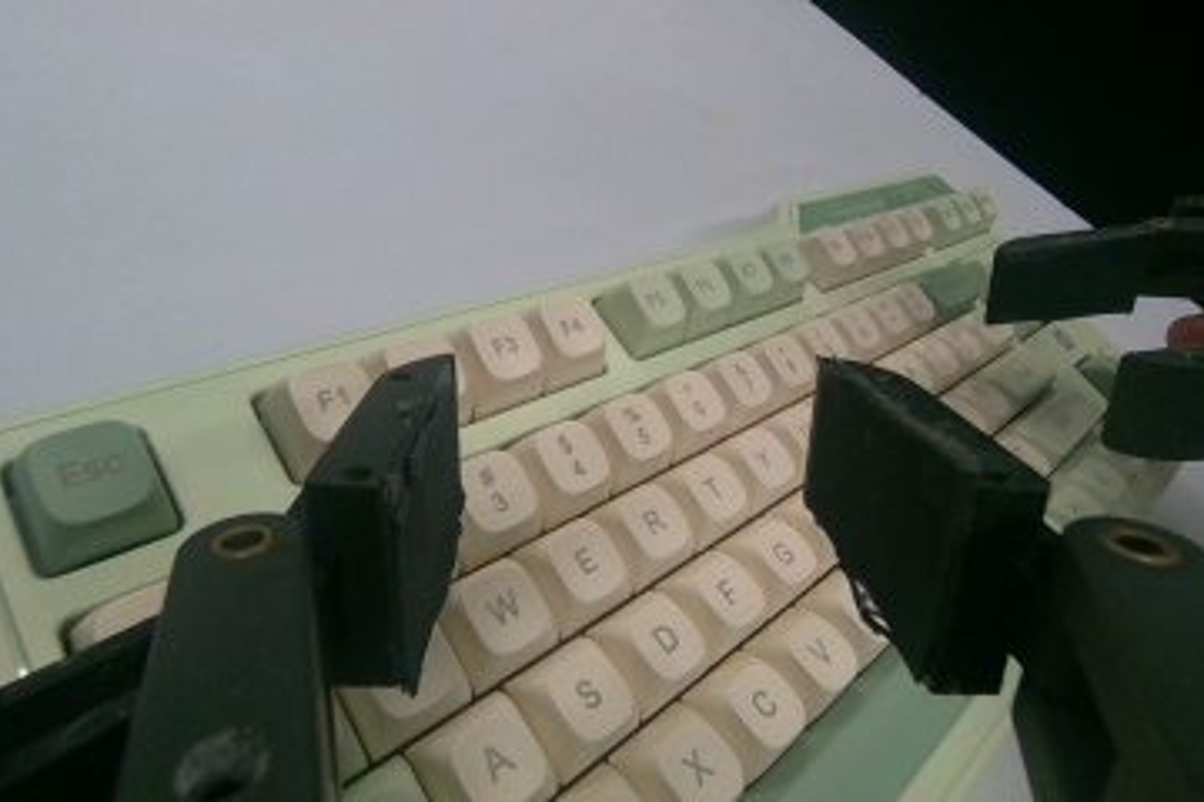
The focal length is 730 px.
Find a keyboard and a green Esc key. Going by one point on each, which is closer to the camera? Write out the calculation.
Keyboard: pixel (657, 663), depth ≈ 12.5 cm
Green Esc key: pixel (85, 486), depth ≈ 10.2 cm
Comparison: 10.2 < 12.5
Closer to the camera: green Esc key
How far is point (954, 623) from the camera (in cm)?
7.1
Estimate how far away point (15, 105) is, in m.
0.195
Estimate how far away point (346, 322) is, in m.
0.190
